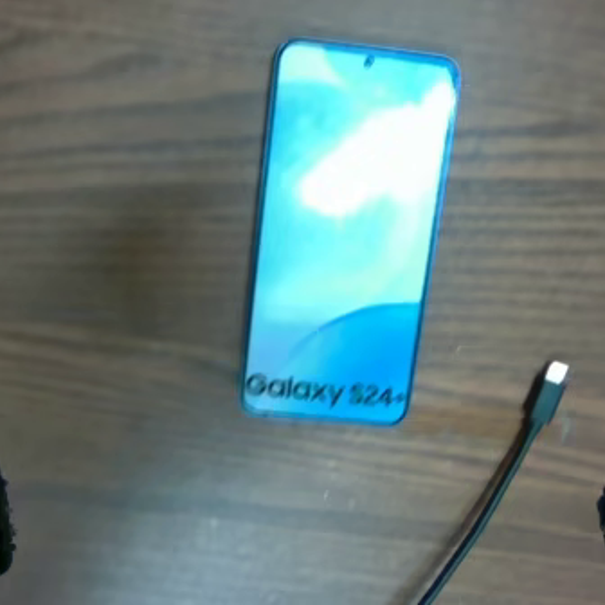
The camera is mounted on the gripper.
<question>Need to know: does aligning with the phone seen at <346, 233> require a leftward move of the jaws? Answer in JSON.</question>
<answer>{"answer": false}</answer>
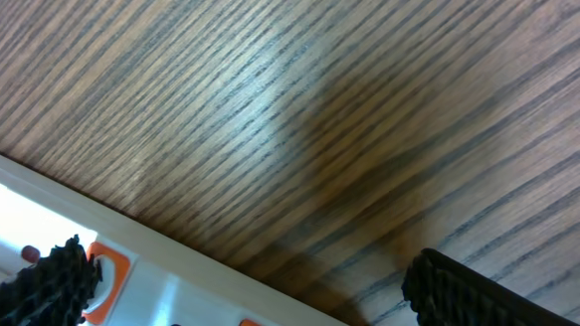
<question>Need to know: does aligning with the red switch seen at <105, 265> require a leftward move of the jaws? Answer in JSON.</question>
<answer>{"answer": true}</answer>
